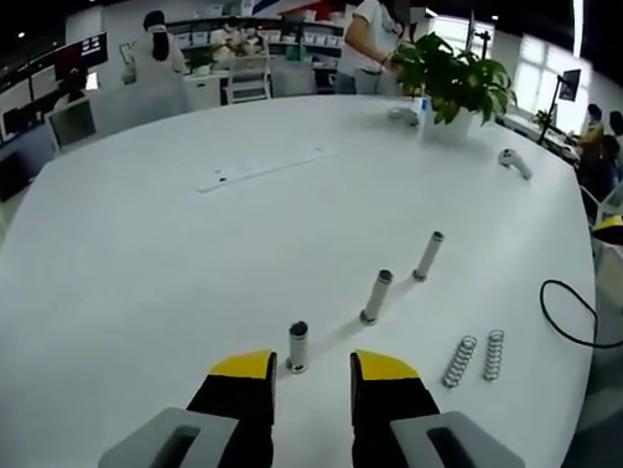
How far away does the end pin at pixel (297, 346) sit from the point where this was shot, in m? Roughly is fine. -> 0.15 m.
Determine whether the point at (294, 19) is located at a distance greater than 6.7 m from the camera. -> No.
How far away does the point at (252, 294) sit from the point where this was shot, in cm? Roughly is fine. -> 24 cm.
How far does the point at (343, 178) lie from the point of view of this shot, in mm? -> 432 mm.
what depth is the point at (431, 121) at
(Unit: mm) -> 666 mm.
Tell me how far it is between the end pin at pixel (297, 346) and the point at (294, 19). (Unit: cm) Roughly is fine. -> 464 cm.
